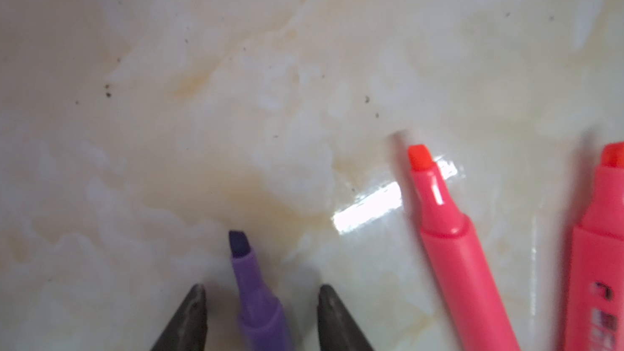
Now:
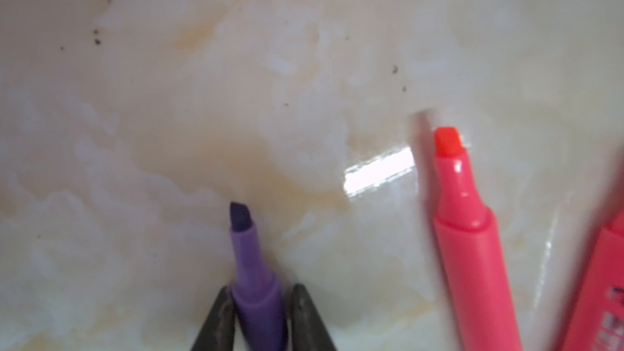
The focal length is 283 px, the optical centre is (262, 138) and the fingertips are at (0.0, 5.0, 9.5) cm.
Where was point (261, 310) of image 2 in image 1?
[266, 335]
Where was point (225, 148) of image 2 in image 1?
[223, 180]
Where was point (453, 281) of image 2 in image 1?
[446, 291]
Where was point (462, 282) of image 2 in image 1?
[454, 289]
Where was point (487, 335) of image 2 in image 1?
[486, 341]
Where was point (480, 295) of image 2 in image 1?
[472, 299]
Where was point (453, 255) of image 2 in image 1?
[441, 264]
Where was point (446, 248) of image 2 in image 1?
[435, 258]
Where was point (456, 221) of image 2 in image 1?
[438, 230]
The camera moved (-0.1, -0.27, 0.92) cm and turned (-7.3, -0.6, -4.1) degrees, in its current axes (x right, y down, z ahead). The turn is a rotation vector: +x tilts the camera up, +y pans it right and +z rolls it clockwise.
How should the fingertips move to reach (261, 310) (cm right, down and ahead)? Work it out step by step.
Match in image 1: (266, 335)
Lens distortion: small
With the camera's turn undone = (266, 335) rotated by (7.3, 0.6, 4.1) degrees = (257, 286)
Shift in y = 286 - 310 = -24 px
Pixels from centre = 286 - 138 = 148 px
Depth = (focal length · move down - pixels from centre · move ahead) / shift = (283 · (-0.27) - 148 · 0.92) / (-24) = (-76.41 - 136.16) / (-24) = -212.57 / (-24) = 8.9 cm
Right of the camera ≈ 0.0 cm
Down from the camera ≈ 5.0 cm
From the fingertips = (right, down, depth) - fingertips = (0.0, 5.0, 8.9) - (0.0, 5.0, 9.5) = (0.0, 0.0, -0.6) cm
Between the fingers? yes
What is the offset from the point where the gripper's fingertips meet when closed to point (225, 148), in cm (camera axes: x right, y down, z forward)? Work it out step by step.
Match in image 1: (223, 180)
Lens distortion: small
With the camera's turn undone = (223, 180) rotated by (7.3, 0.6, 4.1) degrees = (225, 141)
Shift in y = 141 - 148 = -7 px, too small to triangulate
Depth by eye ≈ 8.2 cm
Right of the camera = (x - centre x) · depth / focal length = (225 - 262) · 8.2 / 283 = -1.1 cm
Down from the camera = (y - centre y) · depth / focal length = (148 - 138) · 8.2 / 283 = 0.3 cm
From the fingertips = (right, down, depth) - fingertips = (-1.1, 0.3, 8.2) - (0.0, 5.0, 9.5) = (-1.1, -4.7, -1.3) cm
Between the fingers? no
